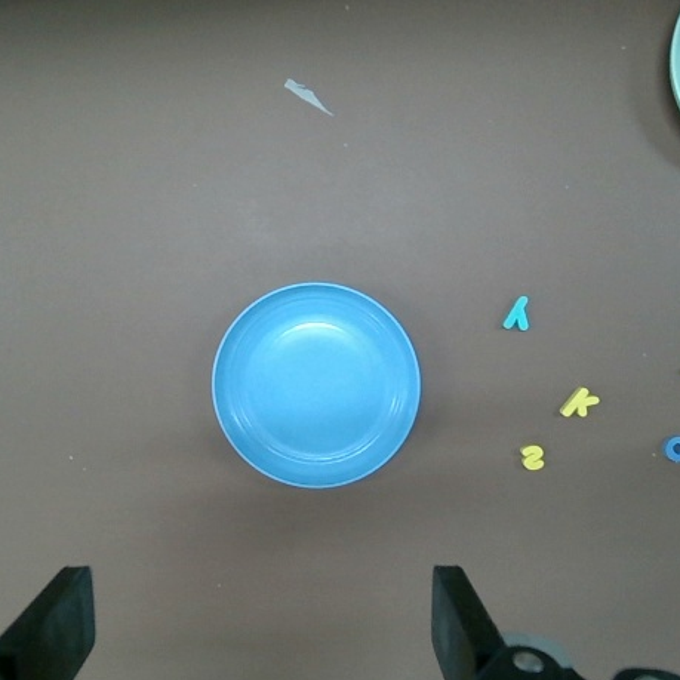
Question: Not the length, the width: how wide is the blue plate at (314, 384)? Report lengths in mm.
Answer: 199 mm

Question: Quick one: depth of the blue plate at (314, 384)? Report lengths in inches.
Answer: 22.2 in

